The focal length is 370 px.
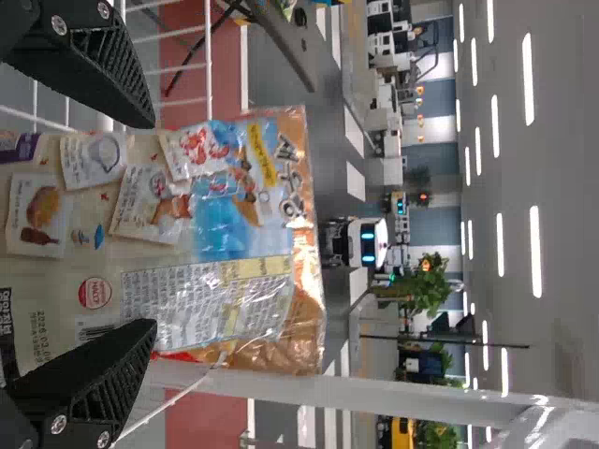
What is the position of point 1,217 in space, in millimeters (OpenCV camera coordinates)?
(-146, -2, 176)

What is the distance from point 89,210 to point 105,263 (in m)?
0.03

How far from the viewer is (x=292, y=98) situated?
11.748 feet

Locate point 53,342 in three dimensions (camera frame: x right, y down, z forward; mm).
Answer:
(-119, 58, 174)

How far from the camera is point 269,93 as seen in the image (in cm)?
310.0

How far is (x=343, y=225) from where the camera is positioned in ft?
14.28

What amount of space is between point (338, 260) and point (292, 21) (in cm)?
335.7

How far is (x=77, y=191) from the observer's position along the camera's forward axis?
0.18m

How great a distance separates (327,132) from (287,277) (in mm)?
4597

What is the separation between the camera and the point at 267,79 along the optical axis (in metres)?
3.06

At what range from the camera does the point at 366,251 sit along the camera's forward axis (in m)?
4.21

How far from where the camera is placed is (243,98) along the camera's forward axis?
2.69m

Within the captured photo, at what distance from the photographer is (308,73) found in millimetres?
1499

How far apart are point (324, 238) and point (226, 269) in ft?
13.89

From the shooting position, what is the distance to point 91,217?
7.12 inches

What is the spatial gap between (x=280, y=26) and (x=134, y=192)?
1203mm

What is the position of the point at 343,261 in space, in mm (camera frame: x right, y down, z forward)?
(464, 464, 4372)
